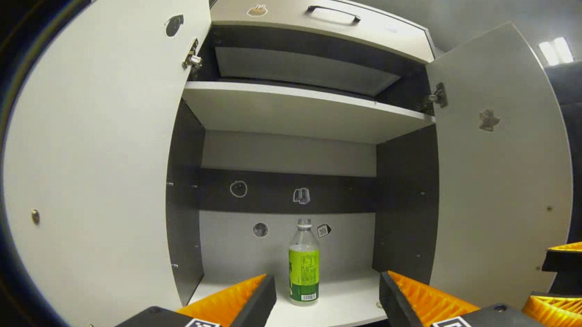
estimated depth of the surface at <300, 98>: 363 mm.
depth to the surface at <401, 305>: 86 mm.
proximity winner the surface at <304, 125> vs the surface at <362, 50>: The surface at <362, 50>.
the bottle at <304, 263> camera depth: 380 mm.
